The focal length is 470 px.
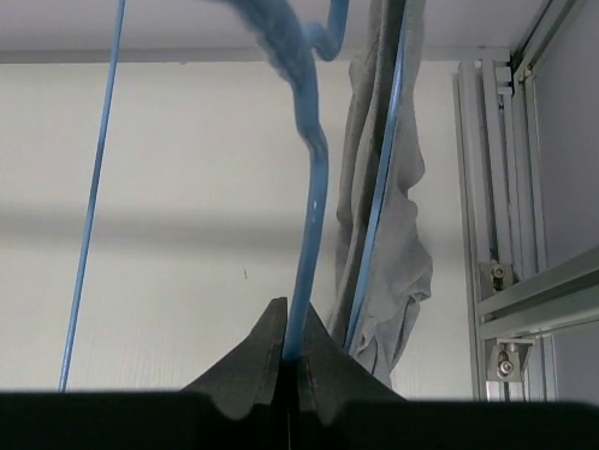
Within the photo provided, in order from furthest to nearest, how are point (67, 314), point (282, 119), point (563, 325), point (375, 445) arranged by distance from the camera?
1. point (282, 119)
2. point (67, 314)
3. point (563, 325)
4. point (375, 445)

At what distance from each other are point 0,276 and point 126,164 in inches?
8.11

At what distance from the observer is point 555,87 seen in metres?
0.563

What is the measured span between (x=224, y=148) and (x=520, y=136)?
14.59 inches

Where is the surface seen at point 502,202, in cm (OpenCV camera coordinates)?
(22.0, -2.4, 51.3)

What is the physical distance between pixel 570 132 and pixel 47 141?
0.637 meters

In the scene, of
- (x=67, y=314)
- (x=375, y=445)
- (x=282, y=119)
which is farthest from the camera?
(x=282, y=119)

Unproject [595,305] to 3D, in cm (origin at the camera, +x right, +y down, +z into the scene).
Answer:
(16.9, 4.6, 26.5)

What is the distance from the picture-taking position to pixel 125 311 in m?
0.539

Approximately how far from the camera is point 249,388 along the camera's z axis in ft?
0.254

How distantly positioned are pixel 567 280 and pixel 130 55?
60.0 centimetres

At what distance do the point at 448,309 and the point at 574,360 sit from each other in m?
0.128

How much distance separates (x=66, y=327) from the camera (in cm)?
53.8

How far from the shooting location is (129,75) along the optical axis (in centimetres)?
64.3

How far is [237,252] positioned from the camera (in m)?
0.552

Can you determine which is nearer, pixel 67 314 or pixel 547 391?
pixel 547 391

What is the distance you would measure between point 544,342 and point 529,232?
12.1cm

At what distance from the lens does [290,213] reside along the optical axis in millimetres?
562

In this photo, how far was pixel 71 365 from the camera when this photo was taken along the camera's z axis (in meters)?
0.524

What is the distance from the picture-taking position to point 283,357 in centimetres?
9.5

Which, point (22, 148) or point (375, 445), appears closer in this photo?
point (375, 445)

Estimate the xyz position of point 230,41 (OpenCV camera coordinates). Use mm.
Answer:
(-91, -241, 631)
